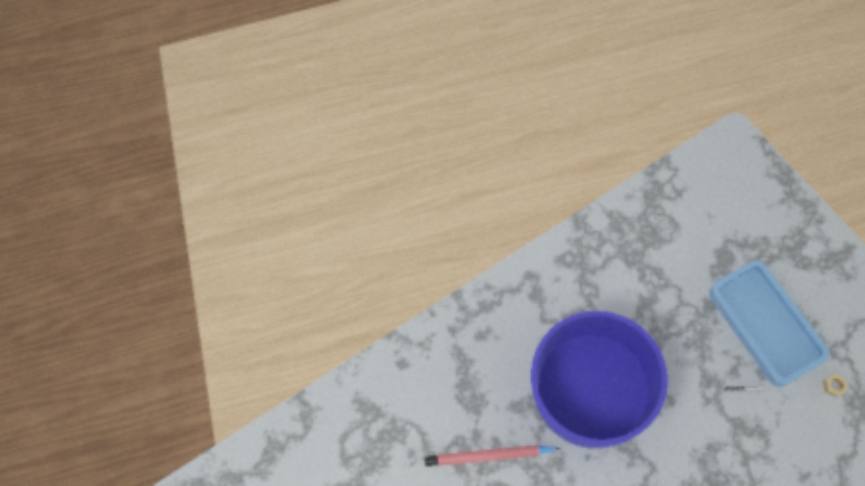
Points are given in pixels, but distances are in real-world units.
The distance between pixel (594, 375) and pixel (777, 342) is 16.5 centimetres.
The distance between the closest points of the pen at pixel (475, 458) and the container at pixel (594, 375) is 0.7 centimetres.
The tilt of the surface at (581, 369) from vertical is 90 deg.
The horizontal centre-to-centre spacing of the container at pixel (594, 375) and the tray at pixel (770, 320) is 16.8 centimetres.
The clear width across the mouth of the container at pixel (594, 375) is 10.2 centimetres.
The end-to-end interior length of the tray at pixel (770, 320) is 9.6 centimetres.
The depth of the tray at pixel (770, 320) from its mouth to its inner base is 0.8 centimetres.
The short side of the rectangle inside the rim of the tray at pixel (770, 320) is 4.5 centimetres.
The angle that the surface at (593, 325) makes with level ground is 86 deg.
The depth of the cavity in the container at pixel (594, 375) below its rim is 5.4 centimetres.
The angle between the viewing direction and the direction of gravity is 23 deg.
